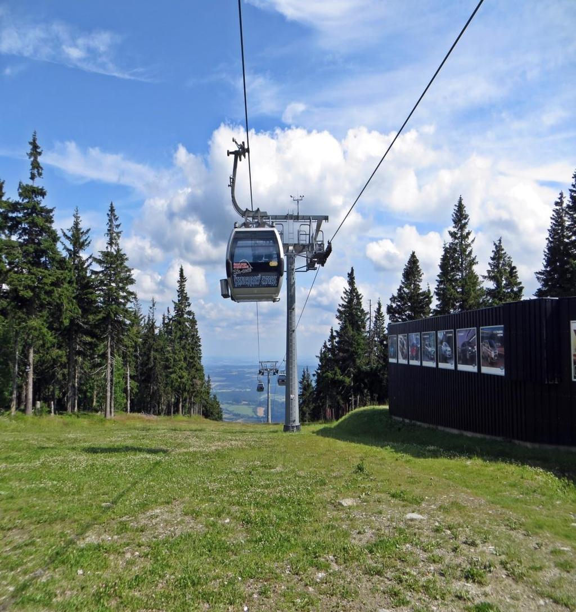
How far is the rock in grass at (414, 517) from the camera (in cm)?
860.2
